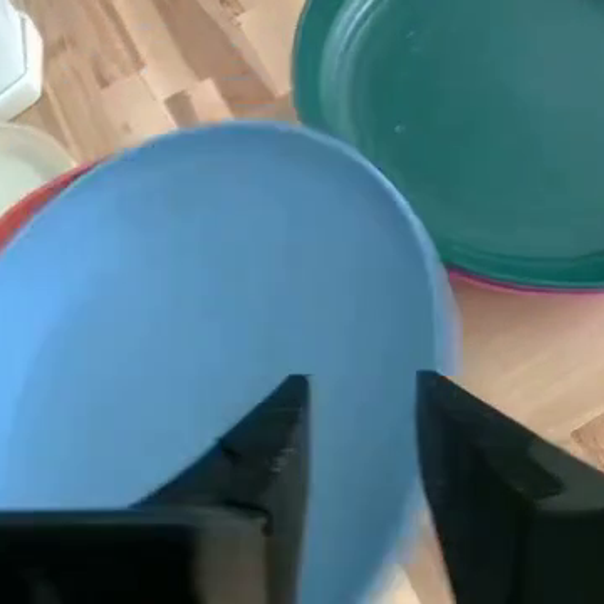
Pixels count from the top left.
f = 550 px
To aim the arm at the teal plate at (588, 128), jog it 105 mm right and 44 mm up.
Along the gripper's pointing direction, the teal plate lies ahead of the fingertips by 146 mm.
